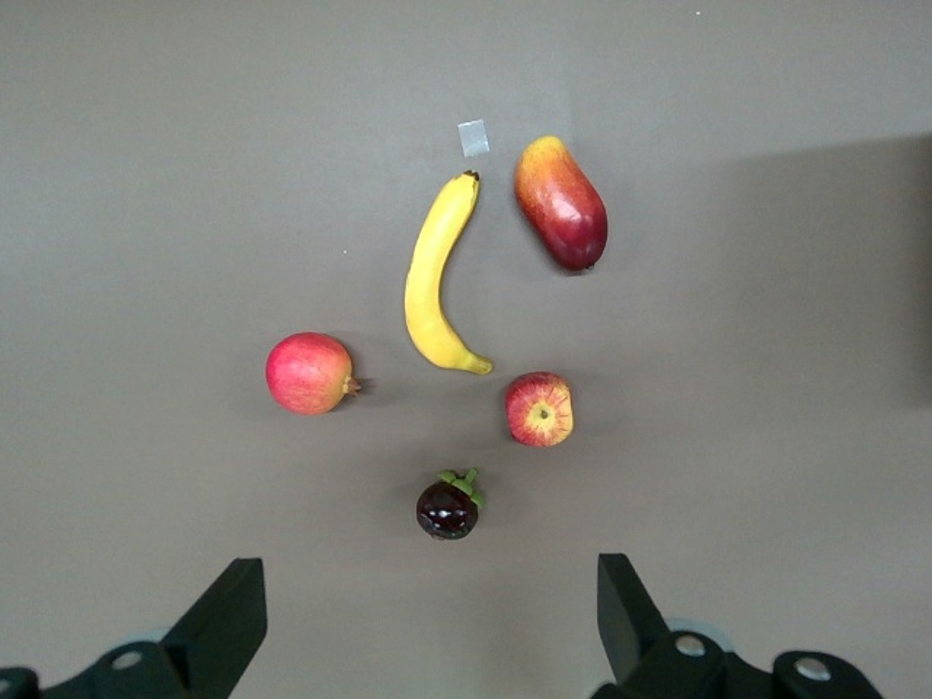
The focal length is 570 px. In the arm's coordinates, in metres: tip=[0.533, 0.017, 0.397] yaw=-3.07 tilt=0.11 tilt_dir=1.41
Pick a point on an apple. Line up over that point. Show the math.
Apple: pixel (539, 408)
Where the gripper would land: (470, 339)
Offset right in the image ≈ 0.063 m
Offset up in the image ≈ -0.055 m
Image right, in the arm's axes = (cos(yaw), sin(yaw)) = (cos(-3.07), sin(-3.07)) = (-0.997, -0.072)
Image up, in the arm's axes = (-sin(yaw), cos(yaw)) = (0.072, -0.997)
Move = offset right × image right + offset up × image up = 0.063 × (-0.997, -0.072) + (-0.055) × (0.072, -0.997) = (-0.067, 0.050) m
New position = tip + move = (0.533, 0.017) + (-0.067, 0.050) = (0.466, 0.067) m
Length of the move = √((-0.067)² + 0.050²) = 0.084 m
Lined up before the move (within 0.02 m)? 0.084 ≥ 0.02, so no
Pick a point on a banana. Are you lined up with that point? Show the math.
Banana: pixel (434, 338)
Where the gripper would land: (470, 339)
Offset right in the image ≈ -0.033 m
Offset up in the image ≈ 0.006 m
Image right, in the arm's axes = (cos(yaw), sin(yaw)) = (cos(-3.07), sin(-3.07)) = (-0.997, -0.072)
Image up, in the arm's axes = (-sin(yaw), cos(yaw)) = (0.072, -0.997)
Move = offset right × image right + offset up × image up = -0.033 × (-0.997, -0.072) + 0.006 × (0.072, -0.997) = (0.033, -0.004) m
New position = tip + move = (0.533, 0.017) + (0.033, -0.004) = (0.566, 0.013) m
Length of the move = √(0.033² + (-0.004)²) = 0.033 m
Lined up (within 0.02 m)? 0.033 ≥ 0.02, so no
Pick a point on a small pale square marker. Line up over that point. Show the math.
Small pale square marker: pixel (474, 139)
Where the gripper would land: (470, 339)
Offset right in the image ≈ 0.007 m
Offset up in the image ≈ 0.189 m
Image right, in the arm's axes = (cos(yaw), sin(yaw)) = (cos(-3.07), sin(-3.07)) = (-0.997, -0.072)
Image up, in the arm's axes = (-sin(yaw), cos(yaw)) = (0.072, -0.997)
Move = offset right × image right + offset up × image up = 0.007 × (-0.997, -0.072) + 0.189 × (0.072, -0.997) = (0.007, -0.189) m
New position = tip + move = (0.533, 0.017) + (0.007, -0.189) = (0.540, -0.172) m
Length of the move = √(0.007² + (-0.189)²) = 0.189 m
Lined up before the move (within 0.02 m)? 0.189 ≥ 0.02, so no
